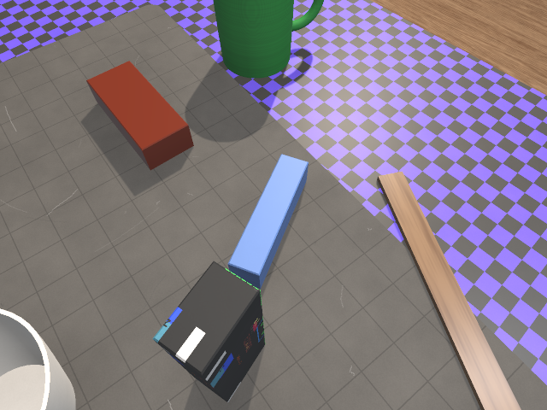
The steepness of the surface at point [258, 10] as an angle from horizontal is 89°.
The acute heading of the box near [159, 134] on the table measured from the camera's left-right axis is 52°.
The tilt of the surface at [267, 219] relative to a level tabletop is 0°.
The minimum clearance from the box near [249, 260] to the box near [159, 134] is 3 inches.
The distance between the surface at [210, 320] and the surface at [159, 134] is 8 inches.
